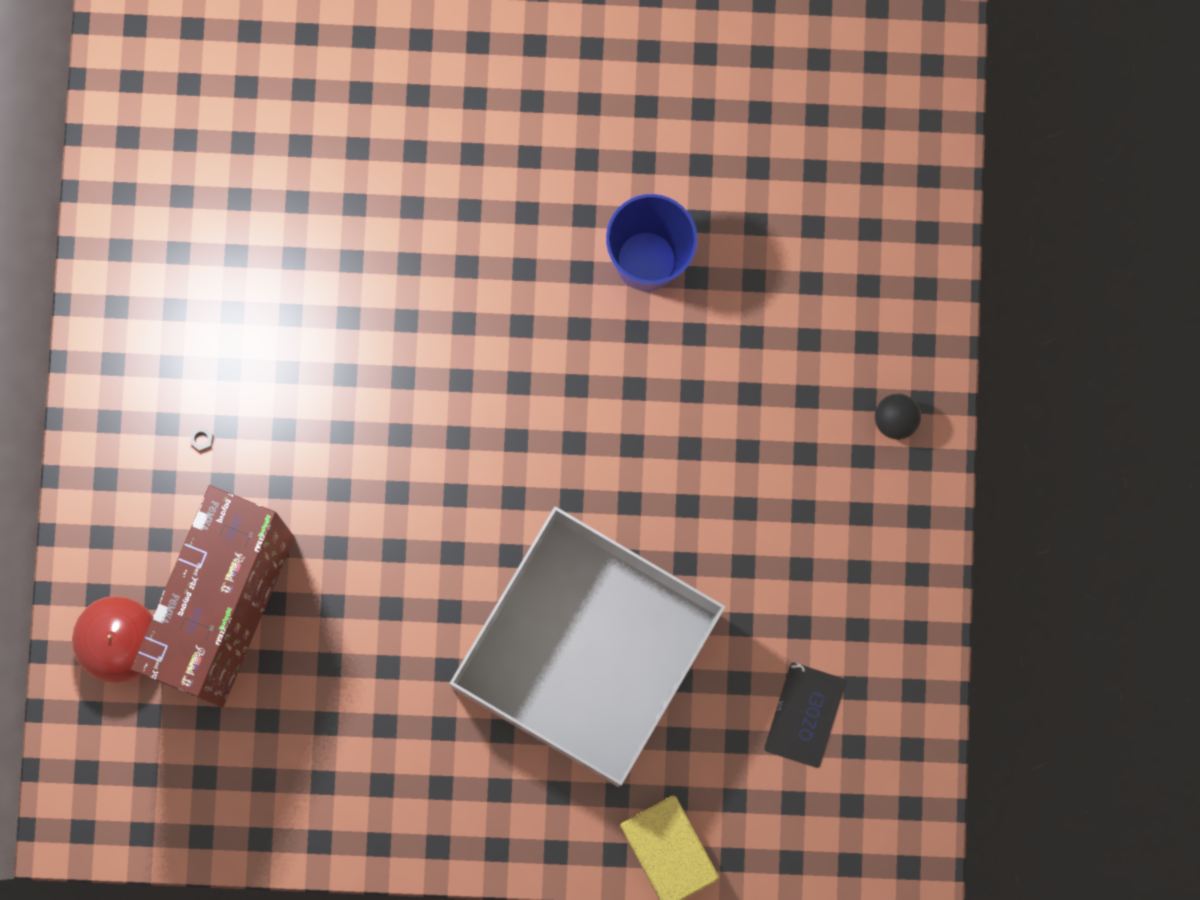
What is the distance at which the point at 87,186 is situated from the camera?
2739 mm

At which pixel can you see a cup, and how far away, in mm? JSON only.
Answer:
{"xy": [650, 241], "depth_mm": 2743}

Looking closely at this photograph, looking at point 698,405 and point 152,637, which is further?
point 698,405

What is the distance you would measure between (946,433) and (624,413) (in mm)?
300

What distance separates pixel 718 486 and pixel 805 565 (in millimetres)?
108

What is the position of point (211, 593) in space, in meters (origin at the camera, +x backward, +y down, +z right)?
(-2.477, 0.121, -0.328)

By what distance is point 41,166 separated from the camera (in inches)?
121.05

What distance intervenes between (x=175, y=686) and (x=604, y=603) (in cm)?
43.3

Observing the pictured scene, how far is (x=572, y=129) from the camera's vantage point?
9.052ft

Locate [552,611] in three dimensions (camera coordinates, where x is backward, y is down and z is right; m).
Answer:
(-2.697, 0.148, -0.044)

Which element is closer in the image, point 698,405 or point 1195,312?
point 698,405

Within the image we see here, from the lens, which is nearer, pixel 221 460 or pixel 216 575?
pixel 216 575

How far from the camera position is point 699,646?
261.1 centimetres

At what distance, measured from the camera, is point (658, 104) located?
9.070 feet

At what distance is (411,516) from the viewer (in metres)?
2.708

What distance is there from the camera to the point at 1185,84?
371.1 centimetres

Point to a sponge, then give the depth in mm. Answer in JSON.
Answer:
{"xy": [669, 851], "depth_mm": 2642}

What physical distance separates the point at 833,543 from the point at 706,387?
187 millimetres

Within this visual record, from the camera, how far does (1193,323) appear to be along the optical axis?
12.046 ft
